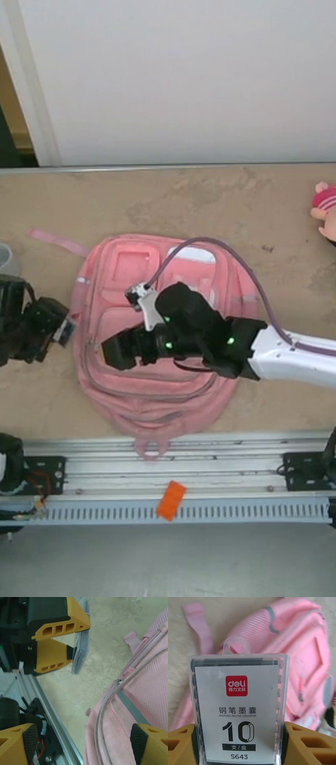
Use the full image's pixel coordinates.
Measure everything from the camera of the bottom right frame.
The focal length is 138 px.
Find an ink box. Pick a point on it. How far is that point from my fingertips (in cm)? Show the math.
Where the fingertips would meet: at (240, 731), depth: about 9.3 cm
Ink box: at (237, 702), depth: about 7.7 cm
Ahead = object depth - fingertip depth = 7.7 - 9.3 = -1.6 cm
Right of the fingertips: about -0.2 cm
Down from the fingertips: about -2.3 cm
Distance = sqrt(ahead^2 + right^2 + down^2) = sqrt((-1.6)^2 + (-0.2)^2 + (-2.3)^2) = 2.8 cm
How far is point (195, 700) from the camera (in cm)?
7.8
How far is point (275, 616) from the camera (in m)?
0.216
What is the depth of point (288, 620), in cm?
23.1
